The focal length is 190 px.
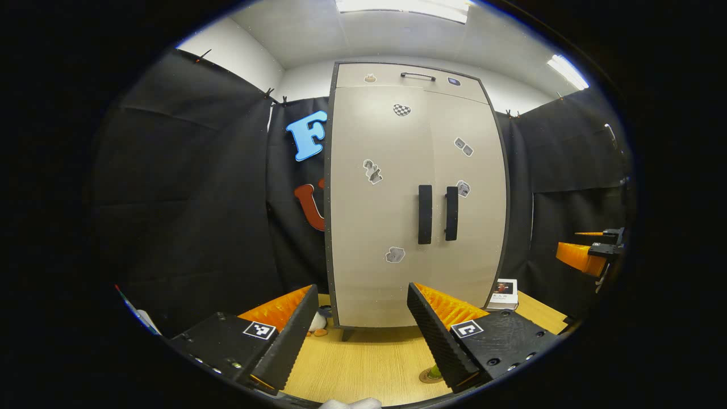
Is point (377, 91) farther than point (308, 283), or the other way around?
point (308, 283)

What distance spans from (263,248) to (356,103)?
0.914m

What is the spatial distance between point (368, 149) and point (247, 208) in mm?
728

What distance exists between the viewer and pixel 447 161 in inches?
15.67

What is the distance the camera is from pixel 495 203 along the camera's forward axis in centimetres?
40.6

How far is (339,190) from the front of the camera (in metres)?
0.395

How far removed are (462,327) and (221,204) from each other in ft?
2.921

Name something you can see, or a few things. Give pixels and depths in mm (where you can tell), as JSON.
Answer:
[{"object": "cabinet", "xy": [417, 193], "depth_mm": 398}, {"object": "coaster", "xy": [425, 376]}, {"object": "table", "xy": [369, 364]}]

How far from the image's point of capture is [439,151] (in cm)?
39.7

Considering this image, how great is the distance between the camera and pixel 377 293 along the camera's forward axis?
0.406m

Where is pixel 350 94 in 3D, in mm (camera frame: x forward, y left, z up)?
(397, 32, 342)

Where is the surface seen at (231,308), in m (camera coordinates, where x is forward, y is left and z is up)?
(0.570, 0.636, -0.557)

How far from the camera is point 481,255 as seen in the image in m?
0.408

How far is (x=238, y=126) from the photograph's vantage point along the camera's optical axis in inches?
26.46

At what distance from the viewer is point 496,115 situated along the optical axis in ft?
1.239

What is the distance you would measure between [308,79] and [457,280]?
6.113 feet

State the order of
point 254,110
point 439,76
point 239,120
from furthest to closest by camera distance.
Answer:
point 254,110 → point 239,120 → point 439,76

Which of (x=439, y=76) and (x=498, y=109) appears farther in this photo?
(x=498, y=109)
